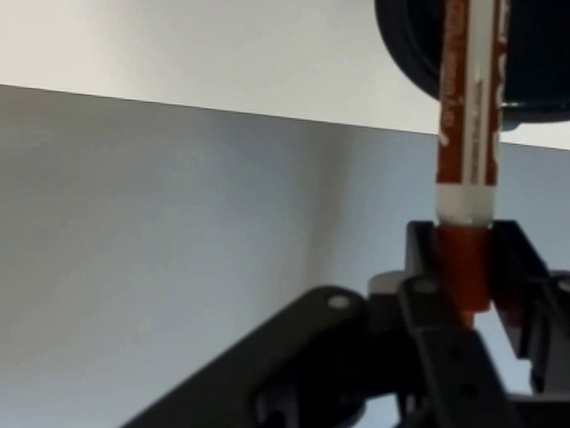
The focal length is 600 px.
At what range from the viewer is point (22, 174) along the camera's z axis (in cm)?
107.0

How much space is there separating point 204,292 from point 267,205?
17.9cm

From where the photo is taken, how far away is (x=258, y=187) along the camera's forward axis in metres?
1.036

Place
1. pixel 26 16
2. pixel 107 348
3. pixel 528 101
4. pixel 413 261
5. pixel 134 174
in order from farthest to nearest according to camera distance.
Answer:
pixel 134 174
pixel 107 348
pixel 26 16
pixel 528 101
pixel 413 261

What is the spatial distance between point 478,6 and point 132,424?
124mm

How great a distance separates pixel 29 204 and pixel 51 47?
751mm

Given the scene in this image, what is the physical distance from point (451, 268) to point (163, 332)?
810 mm

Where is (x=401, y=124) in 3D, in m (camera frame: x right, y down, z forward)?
(0.069, -0.052, 0.345)

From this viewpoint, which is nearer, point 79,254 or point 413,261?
point 413,261

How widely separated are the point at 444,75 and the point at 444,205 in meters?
0.035

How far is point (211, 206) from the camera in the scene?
40.14 inches

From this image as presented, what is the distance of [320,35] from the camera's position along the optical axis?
301mm

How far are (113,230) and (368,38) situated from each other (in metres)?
0.782

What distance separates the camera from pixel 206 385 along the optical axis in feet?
0.322

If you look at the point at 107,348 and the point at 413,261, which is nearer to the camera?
the point at 413,261

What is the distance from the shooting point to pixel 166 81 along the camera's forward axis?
1.156 feet

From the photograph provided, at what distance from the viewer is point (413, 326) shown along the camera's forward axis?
4.25 inches

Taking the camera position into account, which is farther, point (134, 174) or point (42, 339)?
point (134, 174)

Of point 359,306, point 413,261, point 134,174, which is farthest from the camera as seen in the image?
point 134,174

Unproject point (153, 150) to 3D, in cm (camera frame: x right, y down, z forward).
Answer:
(-22.7, -11.1, 108.1)

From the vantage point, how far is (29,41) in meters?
0.348

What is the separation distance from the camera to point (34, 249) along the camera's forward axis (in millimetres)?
996

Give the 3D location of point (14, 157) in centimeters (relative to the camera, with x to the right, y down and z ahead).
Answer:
(-46.1, -9.8, 108.9)
